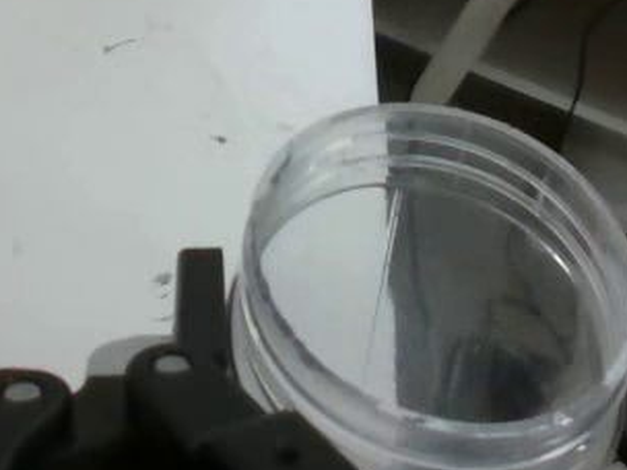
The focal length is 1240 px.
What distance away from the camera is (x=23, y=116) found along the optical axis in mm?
535

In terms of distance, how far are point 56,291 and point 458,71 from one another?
89.6 centimetres

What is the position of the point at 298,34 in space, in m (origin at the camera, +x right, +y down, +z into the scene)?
(-0.008, -0.109, 0.669)

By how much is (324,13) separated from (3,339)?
1.033 feet

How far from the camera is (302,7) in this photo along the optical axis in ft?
2.262

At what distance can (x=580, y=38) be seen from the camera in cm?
150.6

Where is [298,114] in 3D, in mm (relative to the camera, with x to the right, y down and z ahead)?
(-8, -60, 622)

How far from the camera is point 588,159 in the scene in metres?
1.632

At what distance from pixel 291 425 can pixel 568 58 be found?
138.7cm

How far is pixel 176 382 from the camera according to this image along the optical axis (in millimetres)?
143

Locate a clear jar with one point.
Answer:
(440, 312)

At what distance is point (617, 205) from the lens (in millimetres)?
1596

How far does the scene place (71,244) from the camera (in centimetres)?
49.9

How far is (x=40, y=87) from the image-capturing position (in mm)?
551
